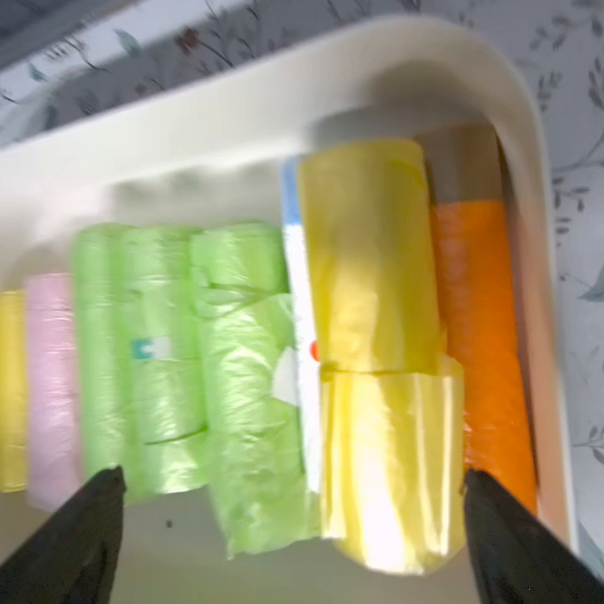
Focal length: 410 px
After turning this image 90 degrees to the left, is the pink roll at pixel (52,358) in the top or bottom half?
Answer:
Bottom
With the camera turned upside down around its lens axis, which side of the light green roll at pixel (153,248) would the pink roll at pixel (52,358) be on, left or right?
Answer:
Right
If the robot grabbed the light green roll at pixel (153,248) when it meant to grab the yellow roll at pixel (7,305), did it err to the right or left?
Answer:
Right
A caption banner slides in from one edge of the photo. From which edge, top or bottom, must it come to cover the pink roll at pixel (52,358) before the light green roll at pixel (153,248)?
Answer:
Bottom
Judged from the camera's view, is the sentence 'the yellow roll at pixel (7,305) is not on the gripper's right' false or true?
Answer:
True
